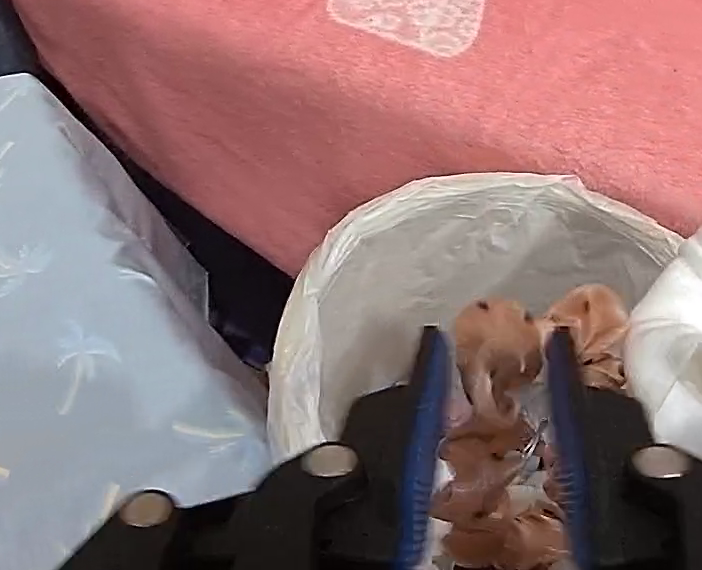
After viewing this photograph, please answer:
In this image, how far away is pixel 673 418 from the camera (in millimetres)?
130

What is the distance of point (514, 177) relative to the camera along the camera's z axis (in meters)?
0.33

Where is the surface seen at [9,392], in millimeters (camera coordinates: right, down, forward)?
(-183, 62, 287)

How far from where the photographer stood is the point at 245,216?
52.0cm

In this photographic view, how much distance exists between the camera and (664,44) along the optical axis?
0.36m

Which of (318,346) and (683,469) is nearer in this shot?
(683,469)

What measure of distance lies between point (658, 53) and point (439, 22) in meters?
0.15

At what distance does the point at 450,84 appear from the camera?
0.34m

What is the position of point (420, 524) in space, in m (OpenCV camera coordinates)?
(0.008, 0.032, 0.079)

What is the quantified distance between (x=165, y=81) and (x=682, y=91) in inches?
15.12

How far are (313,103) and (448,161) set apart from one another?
98mm

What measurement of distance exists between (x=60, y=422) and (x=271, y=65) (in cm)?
25.1

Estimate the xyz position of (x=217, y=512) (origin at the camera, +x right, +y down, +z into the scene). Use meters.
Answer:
(-0.021, 0.033, 0.084)

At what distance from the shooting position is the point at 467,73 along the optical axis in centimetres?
34.5

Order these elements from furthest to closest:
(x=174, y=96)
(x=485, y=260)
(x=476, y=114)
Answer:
(x=174, y=96) > (x=485, y=260) > (x=476, y=114)

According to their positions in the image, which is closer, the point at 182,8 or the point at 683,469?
the point at 683,469

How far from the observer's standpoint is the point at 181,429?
277 millimetres

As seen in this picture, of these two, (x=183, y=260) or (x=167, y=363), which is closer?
(x=167, y=363)

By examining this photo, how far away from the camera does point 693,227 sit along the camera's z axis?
0.30 meters

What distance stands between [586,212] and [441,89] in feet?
0.36

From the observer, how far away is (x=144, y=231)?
45.6 centimetres

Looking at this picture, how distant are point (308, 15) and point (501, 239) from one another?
0.626 feet

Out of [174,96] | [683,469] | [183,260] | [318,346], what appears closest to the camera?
[683,469]
